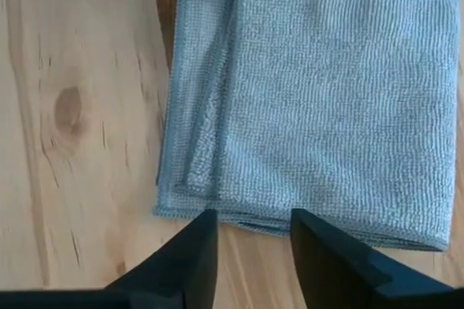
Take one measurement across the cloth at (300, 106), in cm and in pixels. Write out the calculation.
True span ≈ 15.7 cm
Edges: (170, 94), (455, 121)
Span in the image = √((455 - 170)² + (121 - 94)²) = 286 px
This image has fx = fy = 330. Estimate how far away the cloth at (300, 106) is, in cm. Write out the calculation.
Depth = focal length × true span / span in the image = 330 × 15.7 / 286 = 18.1 cm
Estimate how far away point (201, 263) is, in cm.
7.3
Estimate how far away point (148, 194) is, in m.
0.19
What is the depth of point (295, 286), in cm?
18.0
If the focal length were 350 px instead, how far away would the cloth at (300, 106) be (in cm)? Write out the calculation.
Depth = focal length × true span / span in the image = 350 × 15.7 / 286 = 19.2 cm
